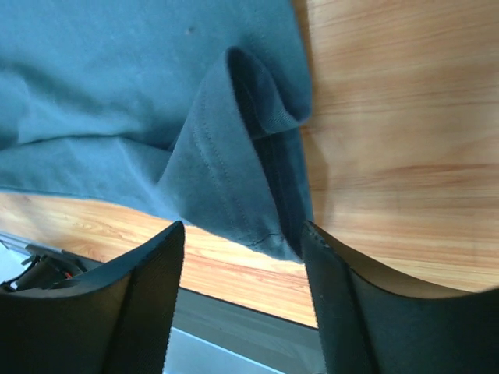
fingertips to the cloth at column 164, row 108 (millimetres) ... 82
